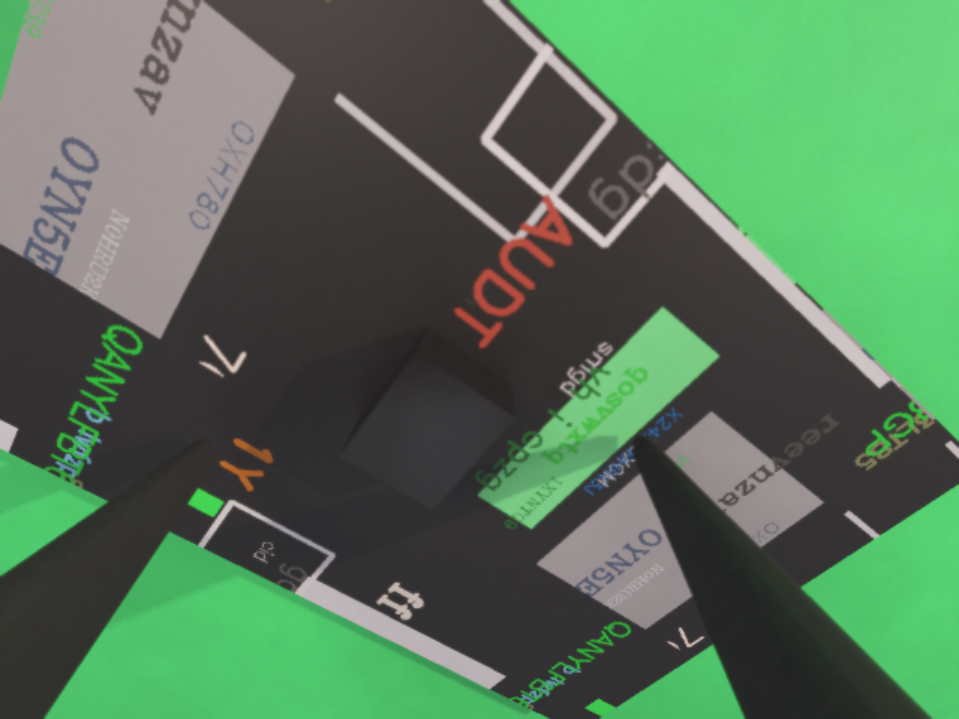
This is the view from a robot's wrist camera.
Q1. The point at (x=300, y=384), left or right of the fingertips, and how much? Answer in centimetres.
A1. Left: 3.2cm.

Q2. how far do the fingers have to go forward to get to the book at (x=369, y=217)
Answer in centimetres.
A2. 0.7cm.

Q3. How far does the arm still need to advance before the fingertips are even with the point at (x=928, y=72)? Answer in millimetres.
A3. 17mm.

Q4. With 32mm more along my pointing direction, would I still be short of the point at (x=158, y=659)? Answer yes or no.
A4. No.

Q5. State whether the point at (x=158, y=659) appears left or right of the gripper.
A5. Left.

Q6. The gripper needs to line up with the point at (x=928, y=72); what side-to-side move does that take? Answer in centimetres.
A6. Right: 11.0cm.

